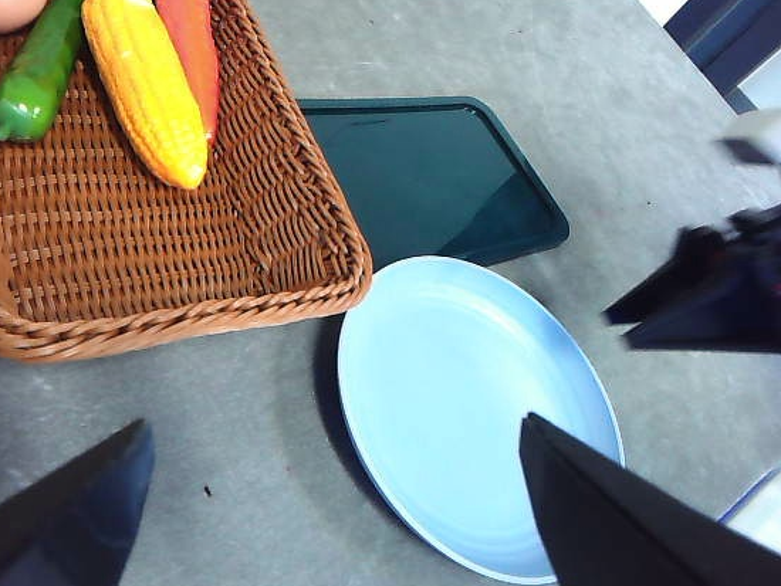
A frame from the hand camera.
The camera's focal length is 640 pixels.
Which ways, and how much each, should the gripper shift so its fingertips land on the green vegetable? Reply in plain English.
157 millimeters to the left, 44 millimeters up and 236 millimeters forward to get there.
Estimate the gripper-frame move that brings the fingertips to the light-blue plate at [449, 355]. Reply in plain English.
Using the gripper's own axes, the move from the fingertips to the light-blue plate at [449, 355] is 70 millimeters to the right, 121 millimeters down and 267 millimeters forward.
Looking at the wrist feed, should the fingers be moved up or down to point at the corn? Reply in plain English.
In the picture, up.
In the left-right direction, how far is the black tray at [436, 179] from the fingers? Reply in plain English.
Probably 77 millimeters to the right.
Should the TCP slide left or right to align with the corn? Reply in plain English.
Should be left.
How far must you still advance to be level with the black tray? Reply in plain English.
I'd say 406 millimeters.
